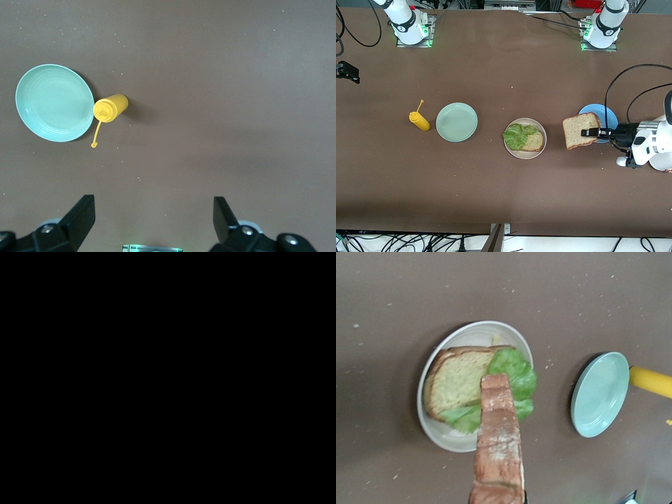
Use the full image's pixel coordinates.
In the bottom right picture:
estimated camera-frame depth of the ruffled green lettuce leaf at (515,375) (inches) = 19
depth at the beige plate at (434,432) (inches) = 18
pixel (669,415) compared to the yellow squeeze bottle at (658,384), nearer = yellow squeeze bottle at (658,384)
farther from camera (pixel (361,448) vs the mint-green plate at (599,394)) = mint-green plate at (599,394)
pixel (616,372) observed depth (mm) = 717
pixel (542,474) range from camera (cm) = 68
